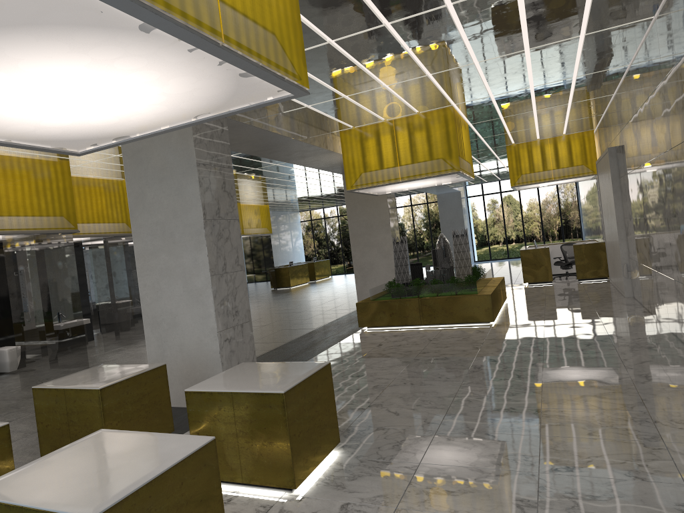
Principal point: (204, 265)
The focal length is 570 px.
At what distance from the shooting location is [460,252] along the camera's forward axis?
58.4 ft

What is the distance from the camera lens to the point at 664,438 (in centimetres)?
650

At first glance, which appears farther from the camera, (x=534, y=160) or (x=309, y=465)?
(x=534, y=160)

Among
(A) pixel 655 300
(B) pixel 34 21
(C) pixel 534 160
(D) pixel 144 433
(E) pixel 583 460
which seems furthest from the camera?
(C) pixel 534 160

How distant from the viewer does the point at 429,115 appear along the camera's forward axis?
1532cm

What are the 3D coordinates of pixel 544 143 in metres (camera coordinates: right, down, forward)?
(13.90, -4.97, 23.24)

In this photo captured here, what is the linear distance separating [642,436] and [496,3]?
6171 mm

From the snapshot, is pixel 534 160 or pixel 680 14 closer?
pixel 680 14

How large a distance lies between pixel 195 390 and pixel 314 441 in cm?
151

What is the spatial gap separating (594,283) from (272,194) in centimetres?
1590

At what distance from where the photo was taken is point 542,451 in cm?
656

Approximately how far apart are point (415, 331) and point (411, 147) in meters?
5.06

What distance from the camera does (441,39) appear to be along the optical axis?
973 centimetres

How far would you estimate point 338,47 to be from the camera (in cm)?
966

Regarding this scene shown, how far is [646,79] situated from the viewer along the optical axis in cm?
1128

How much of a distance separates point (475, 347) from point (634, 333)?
10.4 ft

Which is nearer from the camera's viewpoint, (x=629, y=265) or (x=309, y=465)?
(x=309, y=465)

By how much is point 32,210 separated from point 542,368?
11.9 m

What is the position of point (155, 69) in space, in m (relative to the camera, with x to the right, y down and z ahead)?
(-0.36, -1.51, 4.39)

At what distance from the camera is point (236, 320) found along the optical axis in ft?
35.1

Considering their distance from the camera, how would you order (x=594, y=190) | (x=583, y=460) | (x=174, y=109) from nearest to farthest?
(x=174, y=109) → (x=583, y=460) → (x=594, y=190)

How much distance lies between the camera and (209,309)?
10.1 m

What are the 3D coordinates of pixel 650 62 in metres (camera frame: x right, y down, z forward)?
(8.46, -3.83, 10.78)
